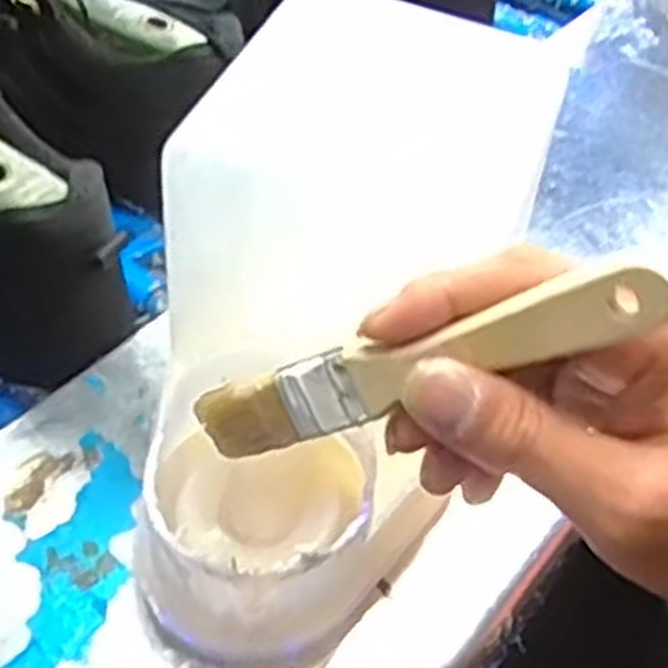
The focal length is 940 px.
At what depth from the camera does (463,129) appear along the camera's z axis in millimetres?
414

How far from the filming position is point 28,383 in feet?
1.64

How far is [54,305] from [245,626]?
0.19 metres

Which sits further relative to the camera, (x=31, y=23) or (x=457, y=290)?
(x=31, y=23)

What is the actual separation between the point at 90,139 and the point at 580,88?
0.34m

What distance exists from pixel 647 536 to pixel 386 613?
0.534ft

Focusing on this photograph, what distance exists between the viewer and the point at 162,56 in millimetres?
543

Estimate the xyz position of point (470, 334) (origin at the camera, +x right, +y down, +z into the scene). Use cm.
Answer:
(3.8, 0.0, 26.2)

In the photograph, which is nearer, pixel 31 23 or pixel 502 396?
pixel 502 396

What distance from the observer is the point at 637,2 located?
78.4 cm

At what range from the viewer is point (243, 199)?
0.35 metres

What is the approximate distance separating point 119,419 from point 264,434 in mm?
163

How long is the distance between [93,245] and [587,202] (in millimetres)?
318

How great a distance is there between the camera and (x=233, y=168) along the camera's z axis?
13.73 inches

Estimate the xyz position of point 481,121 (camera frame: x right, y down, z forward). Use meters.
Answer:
(0.066, -0.095, 0.419)

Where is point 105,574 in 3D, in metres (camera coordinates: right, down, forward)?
(-0.094, 0.101, 0.404)

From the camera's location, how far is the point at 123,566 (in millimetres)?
407

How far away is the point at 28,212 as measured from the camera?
434mm

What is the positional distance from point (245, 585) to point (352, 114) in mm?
190

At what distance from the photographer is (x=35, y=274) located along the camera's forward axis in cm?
45.2
